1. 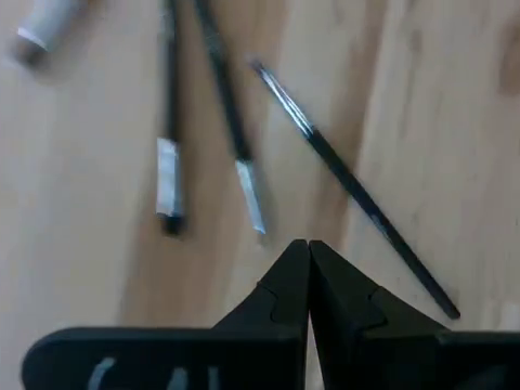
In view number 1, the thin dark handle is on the right.
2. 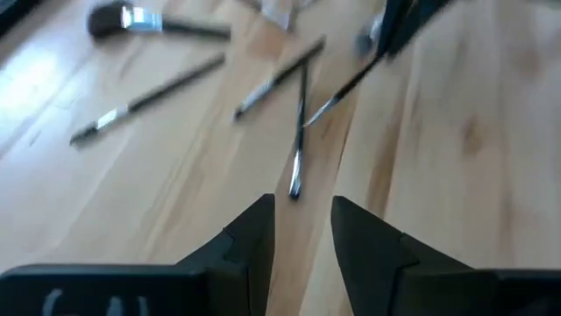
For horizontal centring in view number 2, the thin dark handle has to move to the right.
